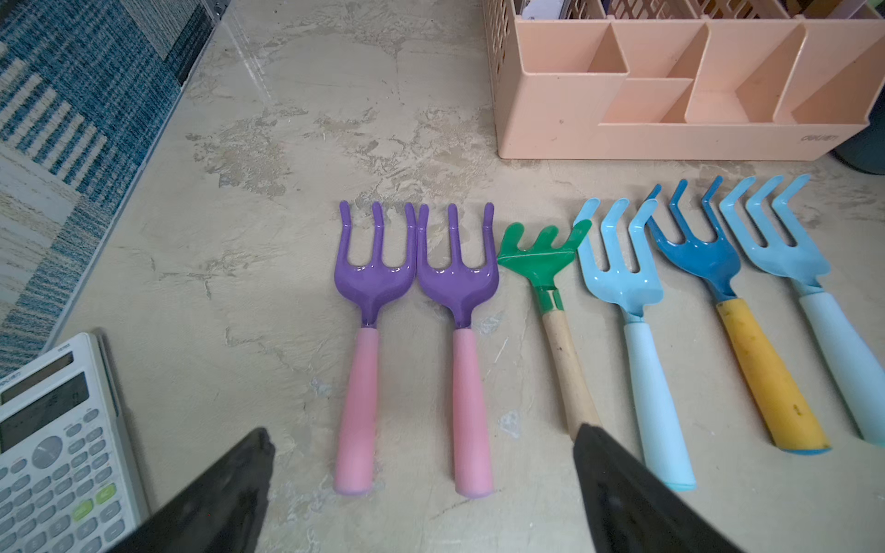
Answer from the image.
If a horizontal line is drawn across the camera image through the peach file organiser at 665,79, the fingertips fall below it.
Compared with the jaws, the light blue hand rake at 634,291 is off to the right.
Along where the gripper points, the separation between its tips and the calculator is 56mm.
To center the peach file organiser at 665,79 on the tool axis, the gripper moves 208mm right and 105mm up.
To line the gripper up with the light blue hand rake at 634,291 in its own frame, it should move 175mm right and 47mm down.
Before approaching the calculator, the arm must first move 234mm left and 127mm down.
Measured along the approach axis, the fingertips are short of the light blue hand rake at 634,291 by 166mm.
